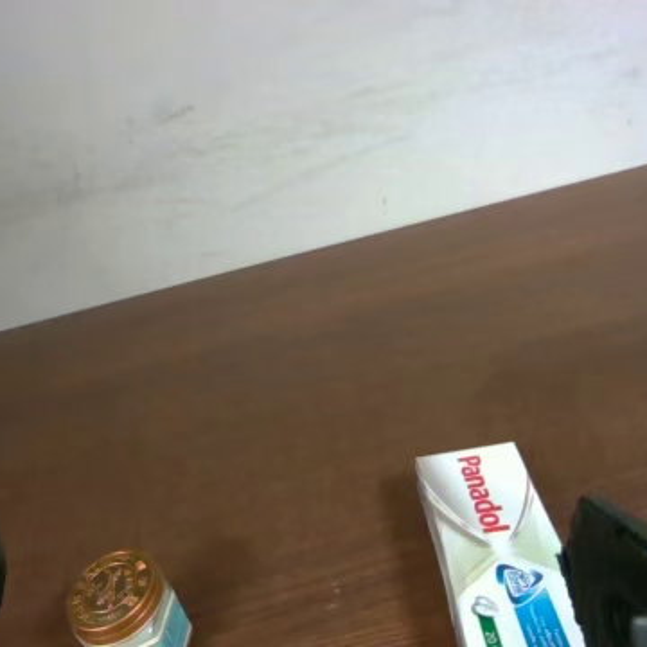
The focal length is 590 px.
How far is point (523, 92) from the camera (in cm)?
57.8
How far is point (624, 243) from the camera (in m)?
0.494
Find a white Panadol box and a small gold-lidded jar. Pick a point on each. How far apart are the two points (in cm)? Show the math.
White Panadol box: at (493, 532), depth ≈ 25.0 cm
Small gold-lidded jar: at (126, 611), depth ≈ 23.0 cm
Difference across the image ≈ 15.4 cm
Depth difference = 25.0 - 23.0 = 2.0 cm
Straight-line distance = sqrt(difference across the image^2 + depth difference^2) = sqrt(15.4^2 + 2.0^2) = 15.5 cm
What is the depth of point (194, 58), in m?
0.540
